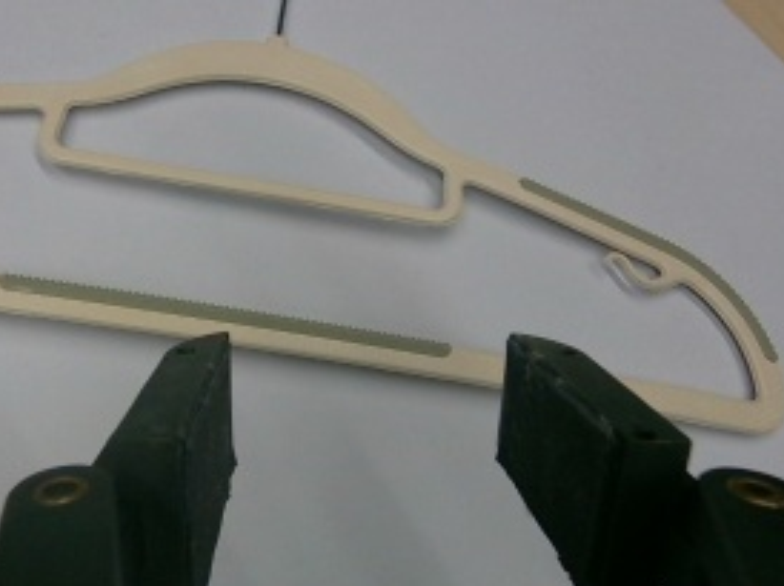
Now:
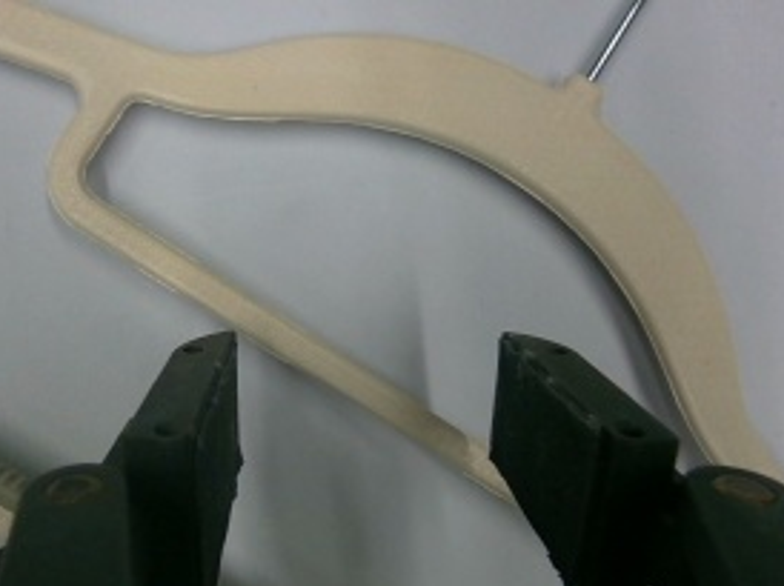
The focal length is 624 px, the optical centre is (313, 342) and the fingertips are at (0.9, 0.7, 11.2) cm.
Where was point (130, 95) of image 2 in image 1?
[68, 103]
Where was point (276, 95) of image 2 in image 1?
[135, 82]
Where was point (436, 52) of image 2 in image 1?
[202, 44]
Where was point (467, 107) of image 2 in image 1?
[227, 59]
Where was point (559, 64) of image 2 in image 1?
[261, 34]
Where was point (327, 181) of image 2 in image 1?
[177, 111]
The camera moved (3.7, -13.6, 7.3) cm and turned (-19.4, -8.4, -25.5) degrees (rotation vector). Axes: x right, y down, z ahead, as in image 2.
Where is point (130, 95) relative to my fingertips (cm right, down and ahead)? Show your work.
In image 1: (68, 103)
Lens distortion: small
Corrected for the turn = (68, 103) rotated by (19.4, 8.4, 25.5) degrees = (323, -254)
Shift in y = -254 - 95 = -349 px
Pixels from centre = -254 - 342 = -596 px
Depth = (focal length * move down - pixels from centre * move ahead) / shift = (624 * (-13.6) - (-596) * 7.3) / (-349) = (-8486.4 - (-4350.8)) / (-349) = -4135.6 / (-349) = 11.8 cm
Right of the camera = (x - centre x) * depth / focal length = (130 - 313) * 11.8 / 624 = -3.5 cm
Down from the camera = (y - centre y) * depth / focal length = (95 - 342) * 11.8 / 624 = -4.7 cm
Offset = (right, down, depth) - fingertips = (-3.5, -4.7, 11.8) - (0.9, 0.7, 11.2) = (-4.4, -5.4, 0.6) cm
Between the fingers? no
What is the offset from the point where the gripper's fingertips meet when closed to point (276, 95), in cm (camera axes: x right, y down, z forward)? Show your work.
In image 1: (135, 82)
Lens distortion: small
Corrected for the turn = (135, 82) rotated by (19.4, 8.4, 25.5) degrees = (408, -253)
Shift in y = -253 - 95 = -348 px
Pixels from centre = -253 - 342 = -595 px
Depth = (focal length * move down - pixels from centre * move ahead) / shift = (624 * (-13.6) - (-595) * 7.3) / (-348) = (-8486.4 - (-4343.5)) / (-348) = -4142.9 / (-348) = 11.9 cm
Right of the camera = (x - centre x) * depth / focal length = (276 - 313) * 11.9 / 624 = -0.7 cm
Down from the camera = (y - centre y) * depth / focal length = (95 - 342) * 11.9 / 624 = -4.7 cm
Offset = (right, down, depth) - fingertips = (-0.7, -4.7, 11.9) - (0.9, 0.7, 11.2) = (-1.6, -5.4, 0.7) cm
Between the fingers? no
